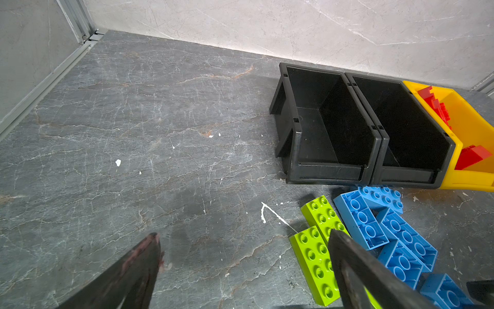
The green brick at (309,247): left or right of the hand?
right
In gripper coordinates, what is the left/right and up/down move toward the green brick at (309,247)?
right 7.3 cm, down 9.5 cm
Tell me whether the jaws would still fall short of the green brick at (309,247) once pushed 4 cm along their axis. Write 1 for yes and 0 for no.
1
